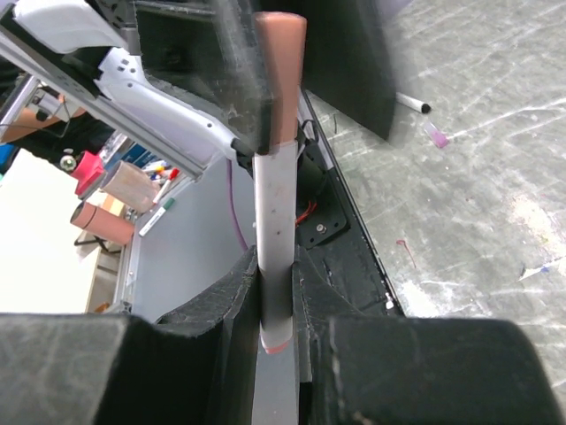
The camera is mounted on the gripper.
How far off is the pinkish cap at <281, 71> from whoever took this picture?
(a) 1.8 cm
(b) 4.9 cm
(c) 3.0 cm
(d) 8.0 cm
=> d
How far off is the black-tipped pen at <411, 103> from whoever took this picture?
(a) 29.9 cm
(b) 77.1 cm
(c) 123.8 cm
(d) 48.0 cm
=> d
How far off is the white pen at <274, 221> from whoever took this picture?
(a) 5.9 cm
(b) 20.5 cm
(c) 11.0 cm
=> c
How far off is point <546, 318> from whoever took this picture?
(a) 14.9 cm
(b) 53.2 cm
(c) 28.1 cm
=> c
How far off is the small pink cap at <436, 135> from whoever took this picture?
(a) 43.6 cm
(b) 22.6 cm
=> a
